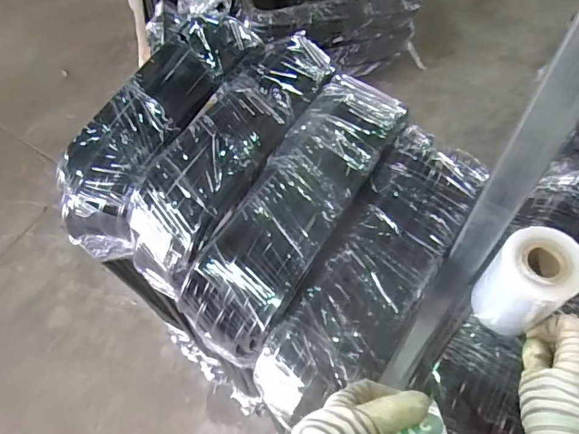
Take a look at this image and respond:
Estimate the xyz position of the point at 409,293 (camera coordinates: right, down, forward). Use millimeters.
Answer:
(112, 71, 446)

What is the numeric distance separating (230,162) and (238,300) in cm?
15.7

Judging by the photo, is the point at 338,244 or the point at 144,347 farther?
the point at 144,347

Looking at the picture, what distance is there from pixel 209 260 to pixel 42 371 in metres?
1.038

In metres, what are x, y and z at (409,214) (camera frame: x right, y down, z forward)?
(0.122, -0.003, 0.486)

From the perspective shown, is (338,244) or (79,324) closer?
(338,244)

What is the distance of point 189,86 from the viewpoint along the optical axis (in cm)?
59.2

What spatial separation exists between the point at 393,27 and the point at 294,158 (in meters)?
1.146

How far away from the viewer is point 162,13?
5.148 feet

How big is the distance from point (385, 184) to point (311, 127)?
0.108m

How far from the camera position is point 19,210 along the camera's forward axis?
62.85 inches

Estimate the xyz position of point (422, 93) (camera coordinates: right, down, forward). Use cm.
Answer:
(47.9, -44.3, 172.5)

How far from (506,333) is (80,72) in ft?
5.819

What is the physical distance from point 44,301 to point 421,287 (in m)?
1.260

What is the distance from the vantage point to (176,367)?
1282mm

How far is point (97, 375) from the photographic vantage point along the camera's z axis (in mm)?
1260

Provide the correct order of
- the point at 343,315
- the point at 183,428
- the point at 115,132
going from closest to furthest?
the point at 343,315 → the point at 115,132 → the point at 183,428

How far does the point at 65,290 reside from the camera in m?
1.399

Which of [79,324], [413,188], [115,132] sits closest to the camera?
[413,188]

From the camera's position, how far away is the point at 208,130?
0.551m

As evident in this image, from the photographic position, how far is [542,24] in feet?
6.208

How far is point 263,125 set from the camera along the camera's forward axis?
1.824 feet
